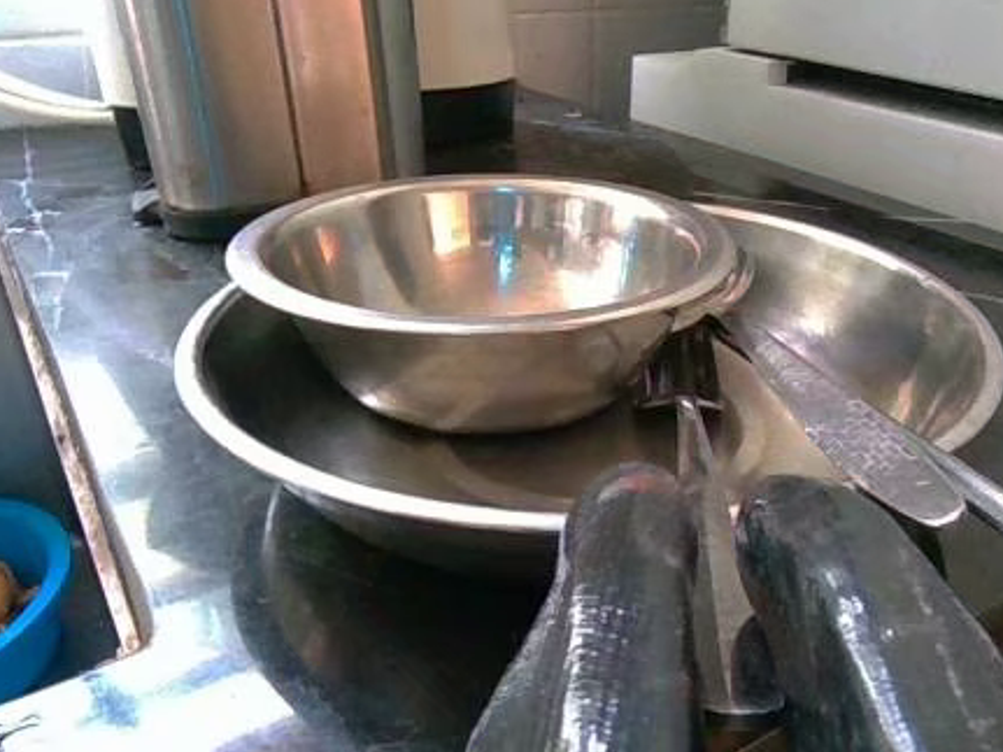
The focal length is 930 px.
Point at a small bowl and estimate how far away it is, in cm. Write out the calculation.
Pixel: (517, 350)
Edges: (266, 304), (706, 304)
Size in the image = 706 - 266 = 440 px
Actual size ≈ 9.3 cm
Depth = focal length × actual size / size in the image = 930 × 9.3 / 440 = 19.7 cm
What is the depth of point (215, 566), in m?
0.178
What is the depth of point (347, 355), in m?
0.200
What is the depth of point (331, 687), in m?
0.151
